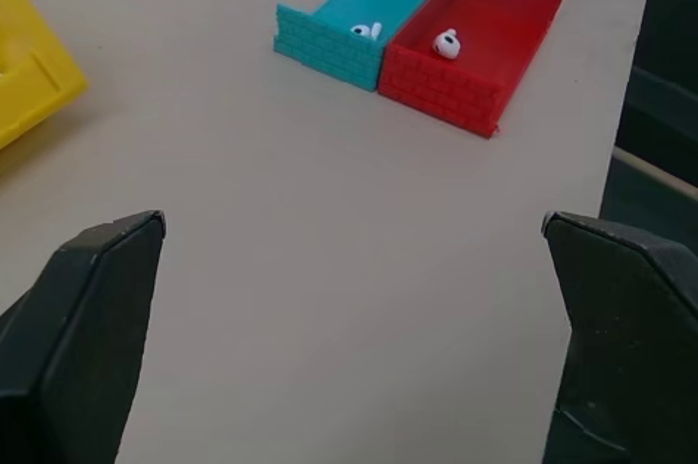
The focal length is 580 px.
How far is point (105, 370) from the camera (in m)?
0.073
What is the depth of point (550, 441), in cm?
22.5
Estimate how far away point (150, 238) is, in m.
0.096
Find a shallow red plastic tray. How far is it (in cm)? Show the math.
Location: (498, 8)
Endpoints: (417, 13), (526, 67)
Span in pixels = sqrt((526 - 417)^2 + (67 - 13)^2) = 122 px
Physical span ≈ 7.9 cm
Depth = focal length * physical span / span in pixels = 580 * 7.9 / 122 = 37.6 cm
